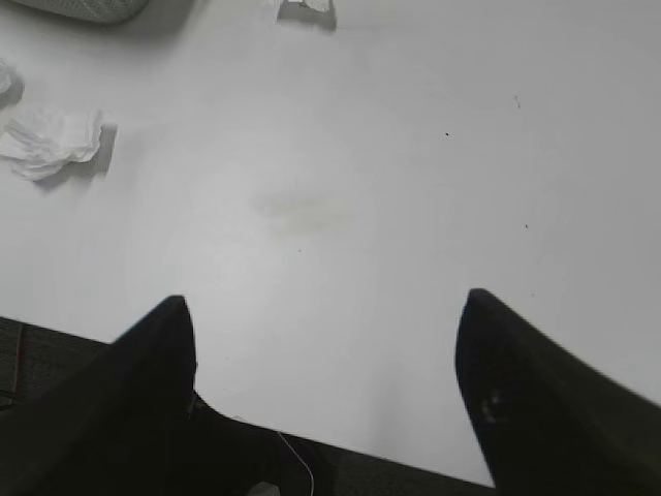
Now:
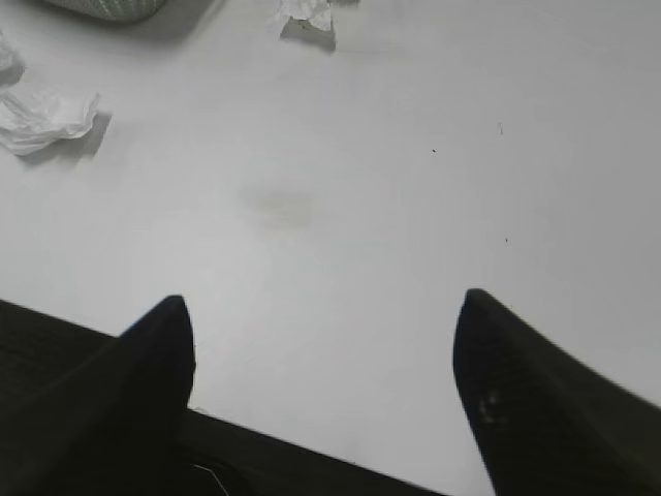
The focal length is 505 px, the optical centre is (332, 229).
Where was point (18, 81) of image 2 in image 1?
[19, 100]
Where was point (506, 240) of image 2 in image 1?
[525, 226]
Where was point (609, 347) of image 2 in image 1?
[632, 330]
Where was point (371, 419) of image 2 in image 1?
[398, 417]
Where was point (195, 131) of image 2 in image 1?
[201, 137]
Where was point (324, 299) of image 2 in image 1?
[345, 303]
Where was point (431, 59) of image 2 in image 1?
[439, 28]
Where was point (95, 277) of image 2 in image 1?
[125, 298]
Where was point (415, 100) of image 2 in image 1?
[424, 78]
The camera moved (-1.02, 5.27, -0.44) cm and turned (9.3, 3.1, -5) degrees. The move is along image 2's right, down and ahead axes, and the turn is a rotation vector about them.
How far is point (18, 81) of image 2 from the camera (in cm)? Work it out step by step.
Same point in image 1: (19, 100)
Lens distortion: small
Without the rotation = (19, 100) rotated by (-9.3, -3.1, 5) degrees = (0, 154)
Shift in y = 154 - 81 = 73 px
Pixels from centre = 154 - 229 = -75 px
Depth = (focal length · move down - pixels from centre · move ahead) / shift = (505 · 5.27 - (-75) · (-0.44)) / 73 = (2661.35 - 33) / 73 = 2628.35 / 73 = 36.0 cm
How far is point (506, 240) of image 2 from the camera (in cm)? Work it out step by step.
Same point in image 1: (525, 226)
Lens distortion: small
Without the rotation = (525, 226) rotated by (-9.3, -3.1, 5) degrees = (493, 324)
Shift in y = 324 - 240 = 84 px
Pixels from centre = 324 - 229 = 95 px
Depth = (focal length · move down - pixels from centre · move ahead) / shift = (505 · 5.27 - 95 · (-0.44)) / 84 = (2661.35 - (-41.8)) / 84 = 2703.15 / 84 = 32.2 cm
